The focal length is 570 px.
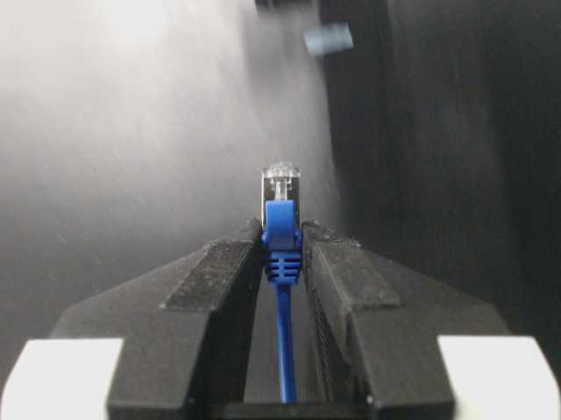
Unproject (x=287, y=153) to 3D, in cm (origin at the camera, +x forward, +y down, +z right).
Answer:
(22.3, -2.5, 0.4)

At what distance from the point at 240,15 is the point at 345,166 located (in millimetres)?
82

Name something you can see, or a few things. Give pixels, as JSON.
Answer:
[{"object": "clear plug", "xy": [280, 187]}]

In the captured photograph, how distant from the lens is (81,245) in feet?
0.752

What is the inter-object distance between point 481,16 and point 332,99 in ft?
0.217

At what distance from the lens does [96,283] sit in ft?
0.735

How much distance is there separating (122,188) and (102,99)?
4.2 cm

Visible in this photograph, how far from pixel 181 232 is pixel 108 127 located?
0.057m

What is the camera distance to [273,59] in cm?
23.2

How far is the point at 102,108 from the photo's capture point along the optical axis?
0.242 m

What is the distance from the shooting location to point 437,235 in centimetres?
20.6

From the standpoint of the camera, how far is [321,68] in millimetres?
229

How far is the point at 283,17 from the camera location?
237mm

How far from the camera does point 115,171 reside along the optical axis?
23.3cm

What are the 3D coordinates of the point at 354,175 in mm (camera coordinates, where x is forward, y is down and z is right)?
(217, -16, 30)
